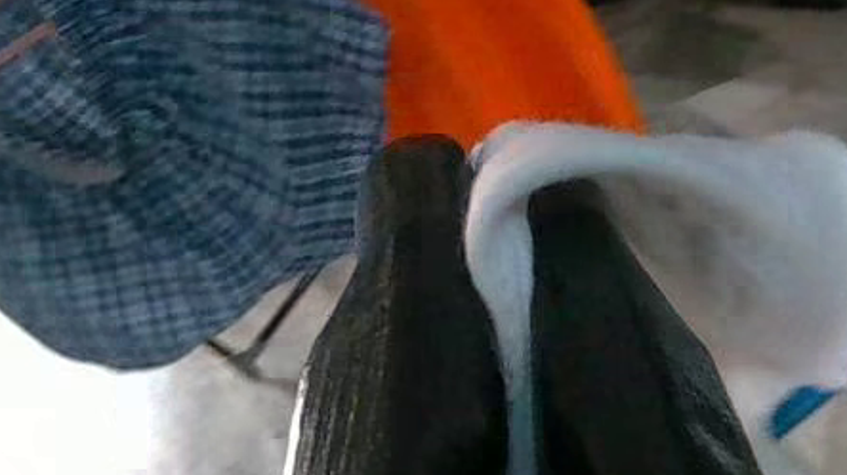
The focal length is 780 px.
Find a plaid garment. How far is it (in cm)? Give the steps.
Position in the image: (161, 163)
Edges: (4, 5), (310, 267)
Size in pixels = sqrt((310 - 4)**2 + (267 - 5)**2) = 403 px
Physical size ~ 35.4 cm
Depth = focal length * physical size / size in pixels = 780 * 35.4 / 403 = 68.5 cm
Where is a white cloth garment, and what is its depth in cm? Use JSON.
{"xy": [767, 239], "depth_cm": 7.8}
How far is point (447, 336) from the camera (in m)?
0.061
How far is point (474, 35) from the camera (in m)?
0.853
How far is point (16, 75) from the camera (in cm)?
66.9
